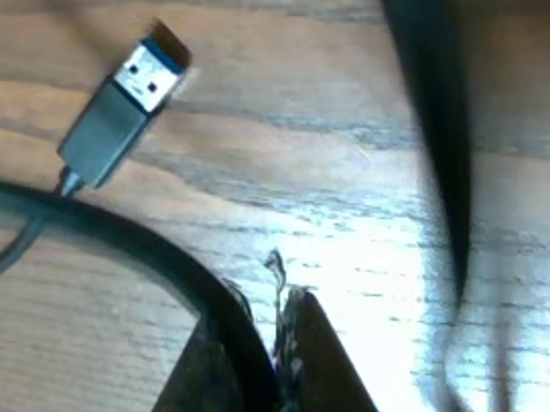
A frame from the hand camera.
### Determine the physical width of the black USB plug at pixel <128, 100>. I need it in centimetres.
1.5 cm

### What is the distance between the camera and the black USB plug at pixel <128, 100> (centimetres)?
15.6 cm

